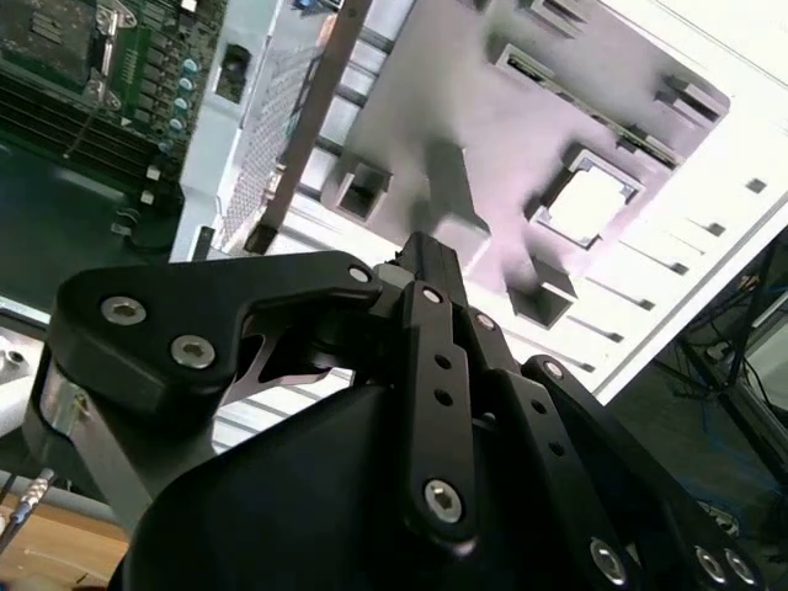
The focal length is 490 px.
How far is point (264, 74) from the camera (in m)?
0.184
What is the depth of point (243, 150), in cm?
20.9
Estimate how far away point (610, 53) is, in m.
0.312
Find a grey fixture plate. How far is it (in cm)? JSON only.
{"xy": [441, 89], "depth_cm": 32.9}
